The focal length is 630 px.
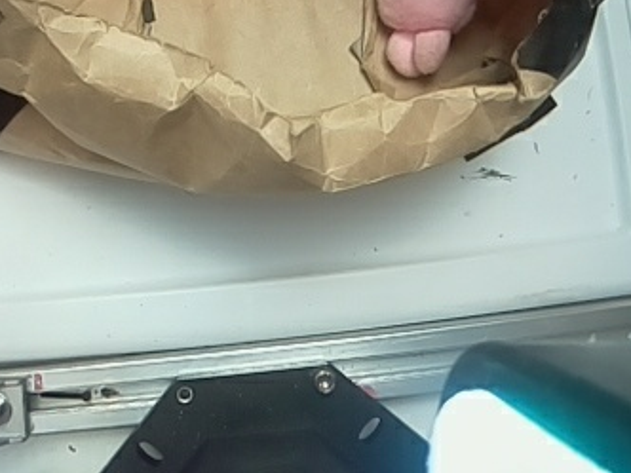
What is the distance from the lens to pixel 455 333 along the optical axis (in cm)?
30.5

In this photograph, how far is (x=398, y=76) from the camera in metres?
0.280

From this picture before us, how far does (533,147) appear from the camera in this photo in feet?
1.016

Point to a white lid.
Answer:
[232, 247]

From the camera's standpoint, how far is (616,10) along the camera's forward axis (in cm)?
31.7

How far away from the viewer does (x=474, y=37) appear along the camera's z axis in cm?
26.9
